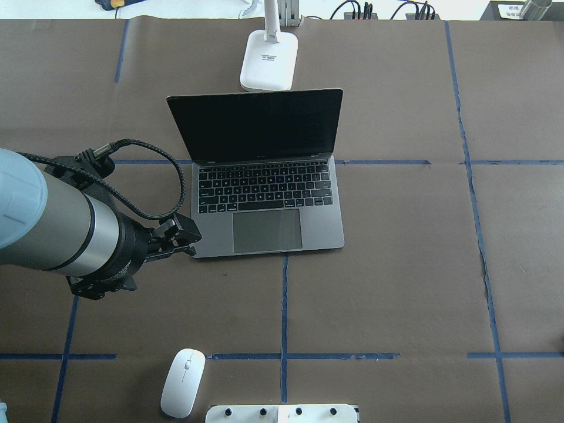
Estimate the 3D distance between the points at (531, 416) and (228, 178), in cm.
72.0
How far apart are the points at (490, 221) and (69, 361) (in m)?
0.863
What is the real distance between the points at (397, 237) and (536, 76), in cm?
54.6
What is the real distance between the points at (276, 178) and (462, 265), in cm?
41.8
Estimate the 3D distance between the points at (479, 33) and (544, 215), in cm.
48.9
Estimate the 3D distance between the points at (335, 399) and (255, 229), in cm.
34.9
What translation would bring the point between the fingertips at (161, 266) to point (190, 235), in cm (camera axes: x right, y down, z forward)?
5.6, -4.6, -6.7
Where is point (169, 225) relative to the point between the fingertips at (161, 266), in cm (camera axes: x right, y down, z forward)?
3.9, -5.9, -9.4
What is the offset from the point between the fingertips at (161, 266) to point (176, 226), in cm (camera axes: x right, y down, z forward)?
4.7, -5.8, -9.4
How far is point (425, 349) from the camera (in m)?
0.761
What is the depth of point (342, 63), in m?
0.989
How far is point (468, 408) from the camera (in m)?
0.729
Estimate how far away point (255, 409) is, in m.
0.711
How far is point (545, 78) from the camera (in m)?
0.983
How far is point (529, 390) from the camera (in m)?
0.739
